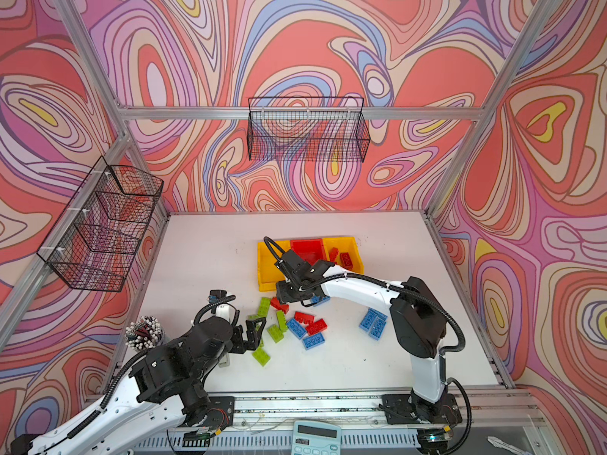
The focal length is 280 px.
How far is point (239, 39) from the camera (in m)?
0.800
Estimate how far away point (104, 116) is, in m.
0.879
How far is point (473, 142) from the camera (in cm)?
100.2
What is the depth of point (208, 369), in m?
0.538
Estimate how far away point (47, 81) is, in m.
0.670
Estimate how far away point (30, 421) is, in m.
0.594
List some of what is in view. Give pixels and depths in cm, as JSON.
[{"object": "blue lego brick", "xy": [368, 320], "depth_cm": 90.0}, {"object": "blue lego brick", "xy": [376, 330], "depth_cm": 88.3}]
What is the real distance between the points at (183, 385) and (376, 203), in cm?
107.0
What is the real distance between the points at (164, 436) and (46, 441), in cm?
32.7
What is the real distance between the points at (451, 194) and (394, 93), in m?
0.496
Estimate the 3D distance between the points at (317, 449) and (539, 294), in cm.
70.0
